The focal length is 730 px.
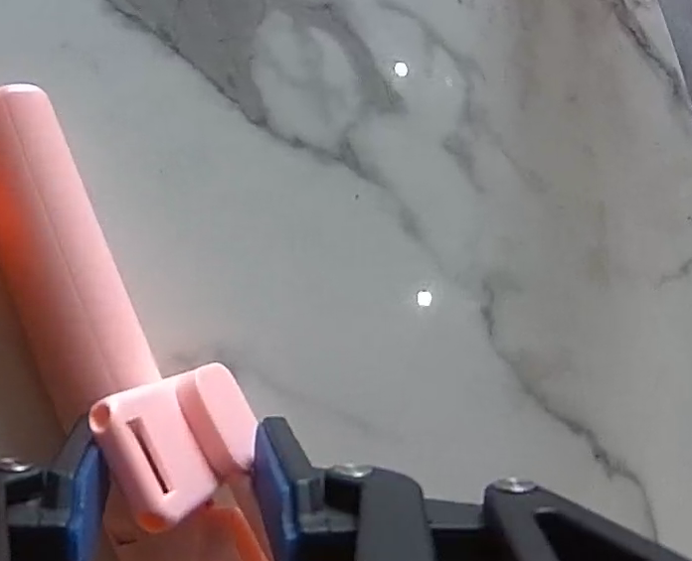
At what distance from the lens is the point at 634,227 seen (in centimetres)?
31.8

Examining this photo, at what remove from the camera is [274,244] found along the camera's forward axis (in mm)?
225

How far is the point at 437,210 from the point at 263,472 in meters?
0.153

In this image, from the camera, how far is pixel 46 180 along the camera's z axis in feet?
0.557

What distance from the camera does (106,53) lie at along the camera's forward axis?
215mm

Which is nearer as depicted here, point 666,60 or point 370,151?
point 370,151

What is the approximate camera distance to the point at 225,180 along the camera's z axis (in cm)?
22.3

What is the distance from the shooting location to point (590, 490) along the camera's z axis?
26.6 centimetres

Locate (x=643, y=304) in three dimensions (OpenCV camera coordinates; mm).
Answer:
(131, 11, 308)

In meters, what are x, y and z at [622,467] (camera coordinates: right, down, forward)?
(0.112, 0.073, 0.278)

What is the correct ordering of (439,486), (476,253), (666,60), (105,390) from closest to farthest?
(105,390) < (439,486) < (476,253) < (666,60)

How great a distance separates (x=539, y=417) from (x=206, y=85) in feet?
0.530

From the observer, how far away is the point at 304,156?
240mm

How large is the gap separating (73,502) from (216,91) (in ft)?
0.529

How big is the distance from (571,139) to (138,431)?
24.2 centimetres

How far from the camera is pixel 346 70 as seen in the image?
25.9 centimetres

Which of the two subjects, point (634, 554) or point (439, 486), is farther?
point (439, 486)

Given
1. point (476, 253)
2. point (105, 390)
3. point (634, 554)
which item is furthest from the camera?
point (476, 253)

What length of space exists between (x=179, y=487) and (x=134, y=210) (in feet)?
0.319

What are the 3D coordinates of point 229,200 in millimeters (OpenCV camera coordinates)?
(-35, -24, 222)

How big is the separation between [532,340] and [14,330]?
177 millimetres

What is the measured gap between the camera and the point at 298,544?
0.319ft

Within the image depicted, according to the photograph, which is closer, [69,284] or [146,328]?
[69,284]
